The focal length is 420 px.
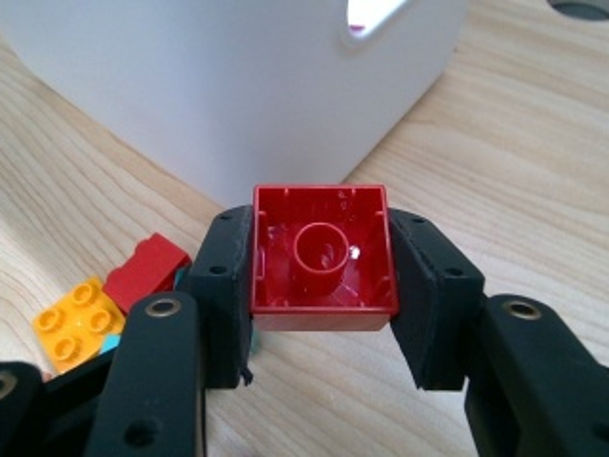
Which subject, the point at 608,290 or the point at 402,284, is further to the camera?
the point at 608,290

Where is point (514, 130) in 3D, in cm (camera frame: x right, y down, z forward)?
(11.0, -5.1, 22.2)

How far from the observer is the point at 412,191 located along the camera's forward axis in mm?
207

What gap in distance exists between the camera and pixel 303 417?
15.7cm

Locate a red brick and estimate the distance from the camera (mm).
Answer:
[320,250], 99 mm

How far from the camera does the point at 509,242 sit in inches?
7.40

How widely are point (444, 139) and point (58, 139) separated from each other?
229 millimetres

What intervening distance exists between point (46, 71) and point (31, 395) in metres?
0.235

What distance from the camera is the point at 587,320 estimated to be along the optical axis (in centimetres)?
16.8

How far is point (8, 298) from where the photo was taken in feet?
0.636

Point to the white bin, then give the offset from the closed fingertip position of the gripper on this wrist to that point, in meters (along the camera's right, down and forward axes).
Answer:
[216, 79], offset (-0.028, -0.049, 0.003)

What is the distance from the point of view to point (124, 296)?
15.5 cm

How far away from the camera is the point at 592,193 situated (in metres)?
0.198

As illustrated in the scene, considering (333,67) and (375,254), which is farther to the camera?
(333,67)

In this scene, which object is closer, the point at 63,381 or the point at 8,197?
the point at 63,381

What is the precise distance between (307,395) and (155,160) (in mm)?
137

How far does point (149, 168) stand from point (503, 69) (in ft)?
0.699

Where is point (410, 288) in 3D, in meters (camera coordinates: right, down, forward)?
(0.021, 0.012, 0.084)

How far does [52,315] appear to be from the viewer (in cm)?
16.6
